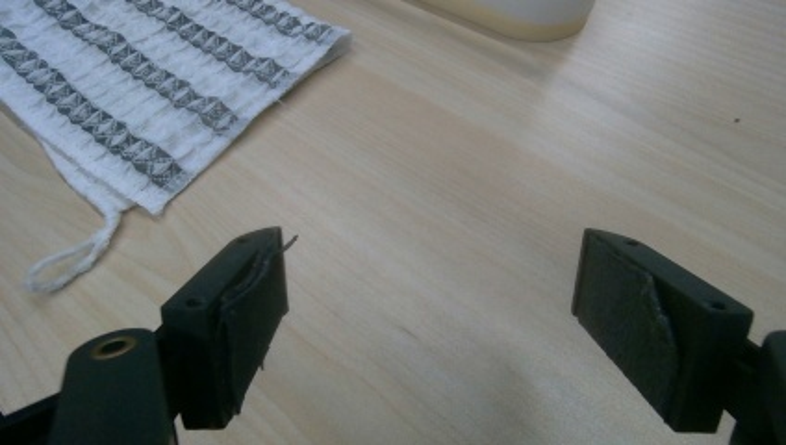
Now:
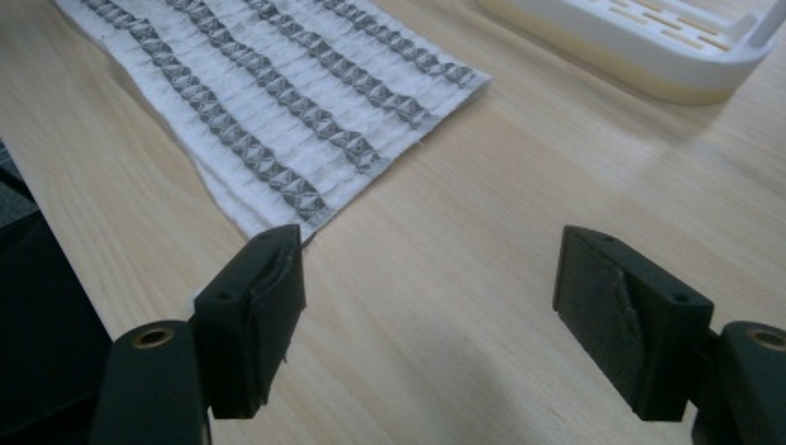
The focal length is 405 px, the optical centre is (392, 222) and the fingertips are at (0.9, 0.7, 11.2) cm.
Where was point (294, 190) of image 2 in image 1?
[146, 157]
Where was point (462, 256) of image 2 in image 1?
[322, 201]
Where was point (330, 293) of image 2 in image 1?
[188, 252]
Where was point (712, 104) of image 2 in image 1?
[566, 38]
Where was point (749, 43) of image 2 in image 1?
out of view
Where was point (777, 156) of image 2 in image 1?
[628, 82]
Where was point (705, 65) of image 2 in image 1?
out of view
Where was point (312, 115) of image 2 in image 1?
[168, 86]
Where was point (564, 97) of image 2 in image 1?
[425, 45]
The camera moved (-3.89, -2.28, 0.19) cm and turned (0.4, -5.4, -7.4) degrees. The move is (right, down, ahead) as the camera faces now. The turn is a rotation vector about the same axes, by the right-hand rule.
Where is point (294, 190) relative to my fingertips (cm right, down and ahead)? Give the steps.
Match in image 1: (146, 157)
Lens distortion: small
With the camera's turn undone = (146, 157) rotated by (-0.4, 5.4, 7.4) degrees = (205, 136)
Disparity in x = 205 − 294 = -89 px
Pixels from centre = 205 − 392 = -187 px
Depth = (focal length × move right − pixels from centre × move ahead) ÷ disparity = (405 × (-3.89) − (-187) × 0.19) ÷ (-89) = (-1575.45 − (-35.53)) ÷ (-89) = -1539.92 ÷ (-89) = 17.3 cm
Right of the camera = (x − centre x) × depth ÷ focal length = (294 − 392) × 17.3 ÷ 405 = -4.2 cm
Down from the camera = (y − centre y) × depth ÷ focal length = (190 − 222) × 17.3 ÷ 405 = -1.4 cm
Offset = (right, down, depth) − fingertips = (-4.2, -1.4, 17.3) − (0.9, 0.7, 11.2) = (-5.1, -2.1, 6.1) cm
Between the fingers? no
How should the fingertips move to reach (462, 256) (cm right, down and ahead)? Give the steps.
Match in image 1: (322, 201)
Lens distortion: small
With the camera's turn undone = (322, 201) rotated by (-0.4, 5.4, 7.4) degrees = (364, 198)
Disparity in x = 364 − 462 = -98 px
Pixels from centre = 364 − 392 = -28 px
Depth = (focal length × move right − pixels from centre × move ahead) ÷ disparity = (405 × (-3.89) − (-28) × 0.19) ÷ (-98) = (-1575.45 − (-5.32)) ÷ (-98) = -1570.13 ÷ (-98) = 16.0 cm
Right of the camera = (x − centre x) × depth ÷ focal length = (462 − 392) × 16.0 ÷ 405 = 2.8 cm
Down from the camera = (y − centre y) × depth ÷ focal length = (256 − 222) × 16.0 ÷ 405 = 1.3 cm
Offset = (right, down, depth) − fingertips = (2.8, 1.3, 16.0) − (0.9, 0.7, 11.2) = (1.9, 0.6, 4.8) cm
Between the fingers? no
